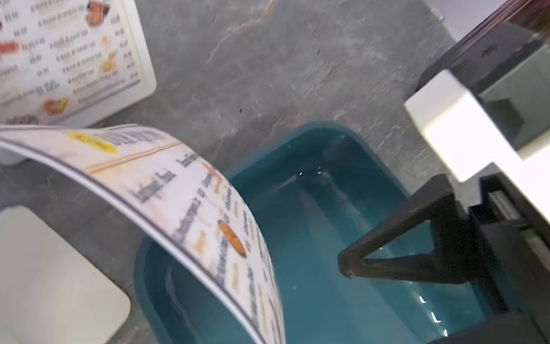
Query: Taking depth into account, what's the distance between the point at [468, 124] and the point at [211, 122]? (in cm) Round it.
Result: 35
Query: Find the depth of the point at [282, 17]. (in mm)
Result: 527
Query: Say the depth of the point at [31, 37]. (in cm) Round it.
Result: 31
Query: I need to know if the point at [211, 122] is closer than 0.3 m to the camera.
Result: Nope.
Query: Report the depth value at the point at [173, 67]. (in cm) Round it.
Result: 45
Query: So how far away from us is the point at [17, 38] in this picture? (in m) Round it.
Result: 0.30
